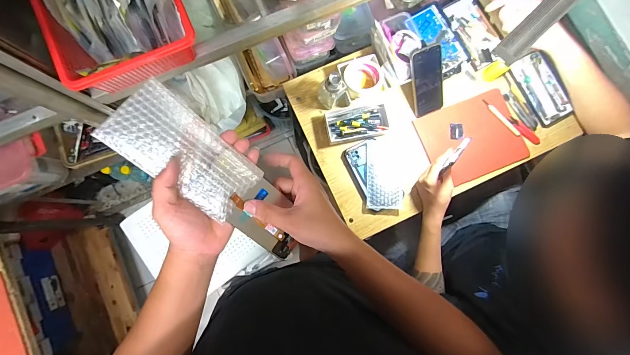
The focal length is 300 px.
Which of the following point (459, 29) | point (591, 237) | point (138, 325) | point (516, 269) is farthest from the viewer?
point (459, 29)

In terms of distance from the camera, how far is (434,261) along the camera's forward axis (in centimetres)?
72.9

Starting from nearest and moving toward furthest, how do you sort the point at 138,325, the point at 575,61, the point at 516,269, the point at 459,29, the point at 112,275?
the point at 138,325 → the point at 516,269 → the point at 575,61 → the point at 459,29 → the point at 112,275

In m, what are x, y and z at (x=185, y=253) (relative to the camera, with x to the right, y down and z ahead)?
(-0.149, 0.088, 0.345)

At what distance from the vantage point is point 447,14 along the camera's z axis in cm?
80.4

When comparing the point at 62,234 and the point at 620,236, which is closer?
the point at 620,236

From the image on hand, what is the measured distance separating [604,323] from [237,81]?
0.912 meters

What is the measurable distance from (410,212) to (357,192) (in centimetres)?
14.4

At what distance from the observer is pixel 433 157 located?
75.6 centimetres

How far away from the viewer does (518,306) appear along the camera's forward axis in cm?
51.0

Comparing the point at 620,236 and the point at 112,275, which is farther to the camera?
the point at 112,275

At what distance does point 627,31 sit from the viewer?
716mm

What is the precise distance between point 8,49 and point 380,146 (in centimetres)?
68.3

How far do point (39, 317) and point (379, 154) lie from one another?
52.80 inches

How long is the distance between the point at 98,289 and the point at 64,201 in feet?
1.278

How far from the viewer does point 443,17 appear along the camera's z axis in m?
0.768

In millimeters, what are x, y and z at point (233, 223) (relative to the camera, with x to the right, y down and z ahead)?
(-104, 59, 384)

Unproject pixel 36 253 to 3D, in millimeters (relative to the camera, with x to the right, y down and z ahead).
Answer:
(-1127, 306, 1212)

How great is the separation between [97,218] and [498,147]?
4.909 feet

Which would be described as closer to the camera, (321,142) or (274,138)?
(321,142)

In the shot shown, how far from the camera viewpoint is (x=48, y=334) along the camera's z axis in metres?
1.135

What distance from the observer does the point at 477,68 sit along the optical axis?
77.8 cm

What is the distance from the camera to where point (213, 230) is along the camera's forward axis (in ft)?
1.197
